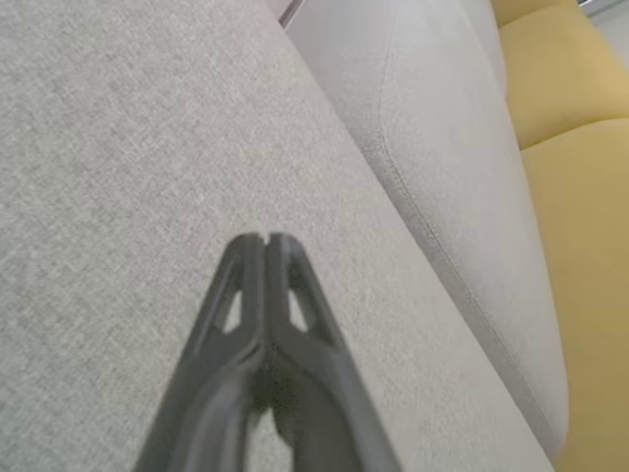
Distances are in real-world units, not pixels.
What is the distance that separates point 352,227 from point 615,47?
2823 millimetres

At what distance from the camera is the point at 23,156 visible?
6.06 inches

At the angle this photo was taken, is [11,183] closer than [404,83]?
Yes

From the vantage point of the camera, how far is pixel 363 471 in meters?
0.064

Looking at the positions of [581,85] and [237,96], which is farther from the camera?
[581,85]

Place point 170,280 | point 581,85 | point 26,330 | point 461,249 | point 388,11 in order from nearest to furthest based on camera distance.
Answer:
point 26,330, point 170,280, point 461,249, point 388,11, point 581,85

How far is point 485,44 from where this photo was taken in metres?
1.843

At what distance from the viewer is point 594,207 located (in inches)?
52.54

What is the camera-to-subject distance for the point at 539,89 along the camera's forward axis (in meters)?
1.920

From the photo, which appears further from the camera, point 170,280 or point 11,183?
point 170,280

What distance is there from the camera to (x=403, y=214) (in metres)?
0.640

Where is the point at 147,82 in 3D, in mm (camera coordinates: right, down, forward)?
(-59, -55, 211)

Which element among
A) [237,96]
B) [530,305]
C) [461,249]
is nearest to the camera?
[237,96]

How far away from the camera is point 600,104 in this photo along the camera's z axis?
1684 mm

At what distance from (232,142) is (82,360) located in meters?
0.121

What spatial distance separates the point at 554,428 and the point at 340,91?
51.0cm

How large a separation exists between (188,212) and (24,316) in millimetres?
75

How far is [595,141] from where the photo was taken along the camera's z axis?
1.559 m

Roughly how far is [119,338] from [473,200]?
62.1 centimetres

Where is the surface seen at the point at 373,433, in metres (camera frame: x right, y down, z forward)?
(0.006, 0.022, 0.069)

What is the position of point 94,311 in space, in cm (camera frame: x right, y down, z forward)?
(-5.7, 2.0, 15.8)

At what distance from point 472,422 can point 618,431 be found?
2.076 ft

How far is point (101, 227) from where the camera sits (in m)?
0.168
